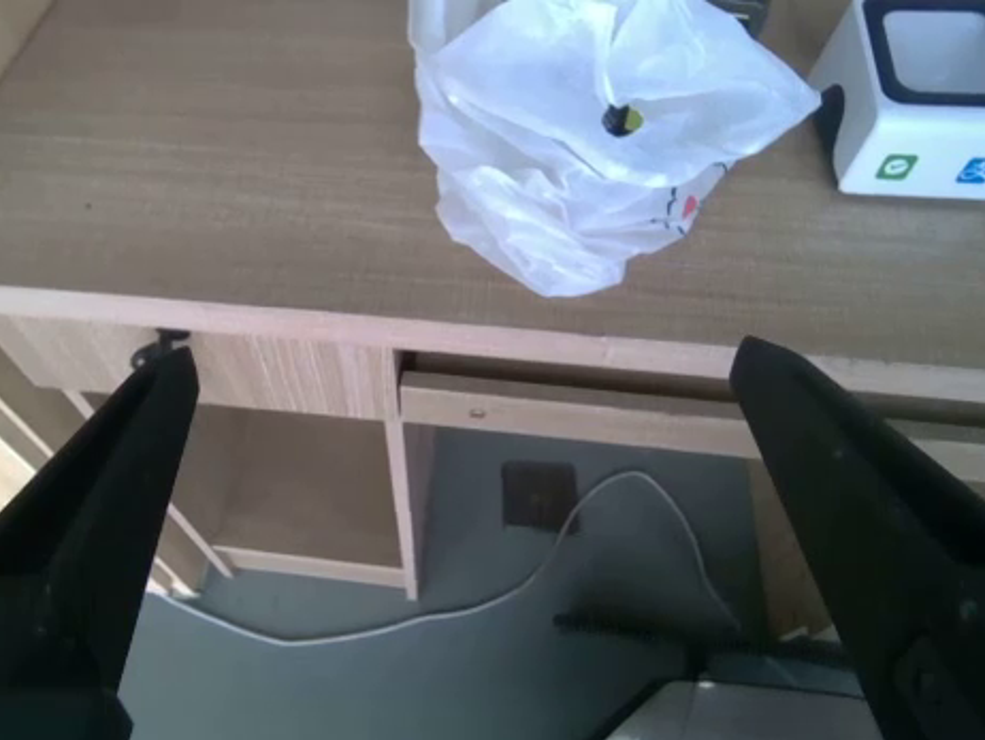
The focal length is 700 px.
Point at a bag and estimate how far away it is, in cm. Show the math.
Position in the image: (589, 129)
Edges: (425, 149), (760, 149)
Size in pixels = 760 − 425 = 335 px
True size ≈ 16.6 cm
Distance from the camera = focal length × true size ÷ size in pixels = 700 × 16.6 ÷ 335 = 34.7 cm
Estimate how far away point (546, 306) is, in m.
0.38
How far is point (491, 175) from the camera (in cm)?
34.2
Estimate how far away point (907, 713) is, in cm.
8.4
